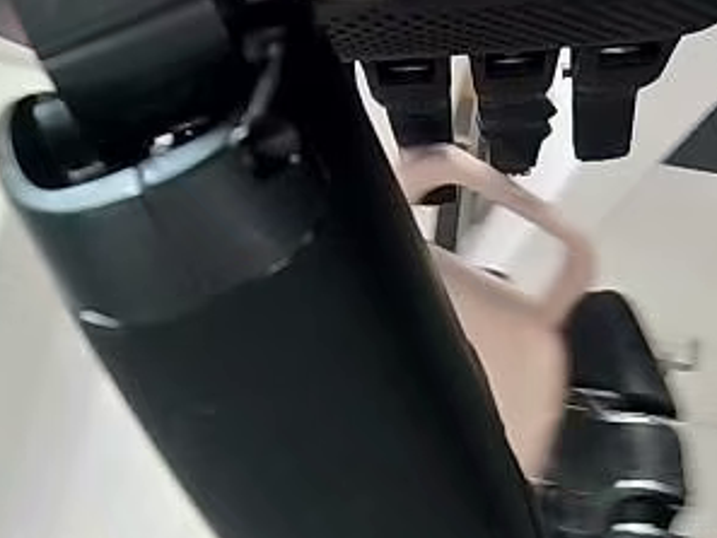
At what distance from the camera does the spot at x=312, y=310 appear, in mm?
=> Roughly 63 mm.
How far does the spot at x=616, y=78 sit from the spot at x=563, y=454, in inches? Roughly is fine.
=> Best guess: 4 in.
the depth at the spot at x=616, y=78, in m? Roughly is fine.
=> Looks like 0.12 m.
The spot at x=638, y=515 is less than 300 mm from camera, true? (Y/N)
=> Y
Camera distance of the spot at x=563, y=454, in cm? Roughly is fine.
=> Depth: 18 cm.
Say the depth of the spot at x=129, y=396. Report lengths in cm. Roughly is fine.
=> Roughly 7 cm.
